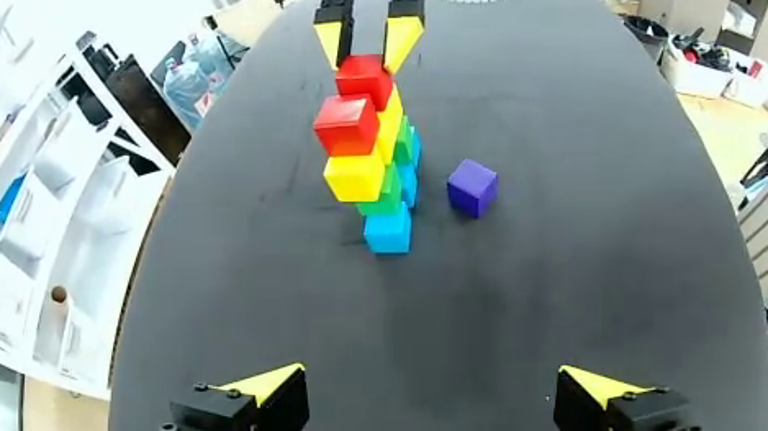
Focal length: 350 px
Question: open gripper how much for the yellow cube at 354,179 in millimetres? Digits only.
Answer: 38

